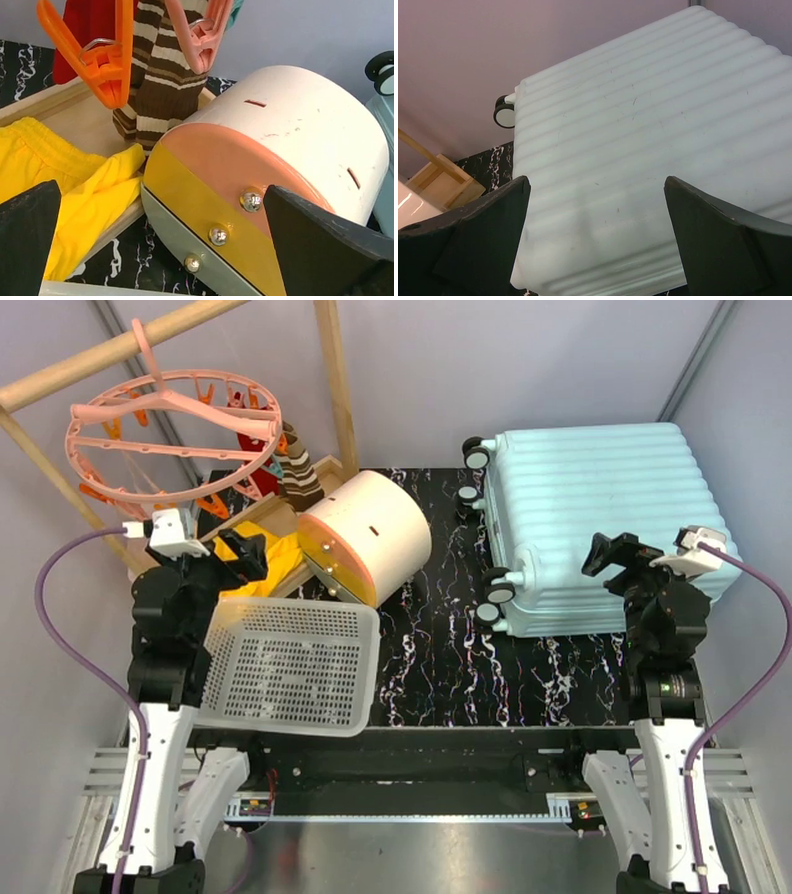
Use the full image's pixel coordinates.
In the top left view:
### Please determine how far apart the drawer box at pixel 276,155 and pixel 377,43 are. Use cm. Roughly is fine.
56 cm

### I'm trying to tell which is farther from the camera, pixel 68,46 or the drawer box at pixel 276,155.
the drawer box at pixel 276,155

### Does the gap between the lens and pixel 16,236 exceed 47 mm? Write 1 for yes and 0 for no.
1

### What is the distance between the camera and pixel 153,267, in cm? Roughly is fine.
47 cm

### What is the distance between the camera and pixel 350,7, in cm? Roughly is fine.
66 cm

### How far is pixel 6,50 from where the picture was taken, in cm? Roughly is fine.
61 cm

